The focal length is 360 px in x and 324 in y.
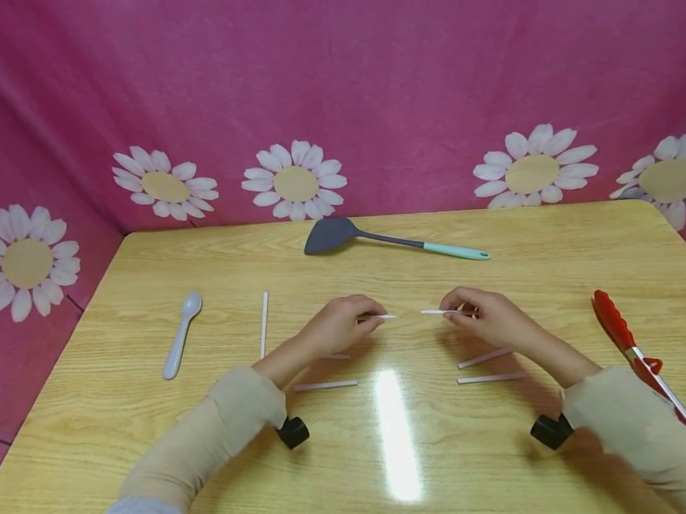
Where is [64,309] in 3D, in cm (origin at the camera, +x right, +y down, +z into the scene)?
(-45.3, 9.5, 55.0)

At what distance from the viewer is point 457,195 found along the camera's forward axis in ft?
2.16

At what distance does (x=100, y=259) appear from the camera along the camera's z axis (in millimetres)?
632

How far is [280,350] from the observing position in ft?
1.32

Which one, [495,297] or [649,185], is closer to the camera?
[495,297]

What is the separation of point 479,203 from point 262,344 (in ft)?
1.55

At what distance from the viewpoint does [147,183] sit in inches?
23.45

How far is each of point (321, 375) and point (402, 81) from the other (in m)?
0.47

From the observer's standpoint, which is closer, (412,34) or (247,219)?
(412,34)

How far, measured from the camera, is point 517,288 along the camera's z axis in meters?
0.56

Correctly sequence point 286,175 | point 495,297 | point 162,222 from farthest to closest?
point 162,222 → point 286,175 → point 495,297

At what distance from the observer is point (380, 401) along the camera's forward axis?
0.46 metres

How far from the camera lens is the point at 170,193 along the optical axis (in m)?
0.62

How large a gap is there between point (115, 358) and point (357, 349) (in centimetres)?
37.8

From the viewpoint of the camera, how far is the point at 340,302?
1.398ft

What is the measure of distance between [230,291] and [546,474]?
50.0cm

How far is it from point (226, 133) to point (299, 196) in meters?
0.18

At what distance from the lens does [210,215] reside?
0.68m

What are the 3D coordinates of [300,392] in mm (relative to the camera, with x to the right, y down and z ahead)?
(-58, 202, 479)

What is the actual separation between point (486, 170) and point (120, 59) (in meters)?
0.56

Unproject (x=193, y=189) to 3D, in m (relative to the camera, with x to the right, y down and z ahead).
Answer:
(-0.261, -0.132, 0.607)

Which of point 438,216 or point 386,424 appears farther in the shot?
point 438,216

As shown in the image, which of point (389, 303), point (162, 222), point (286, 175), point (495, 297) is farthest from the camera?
point (162, 222)
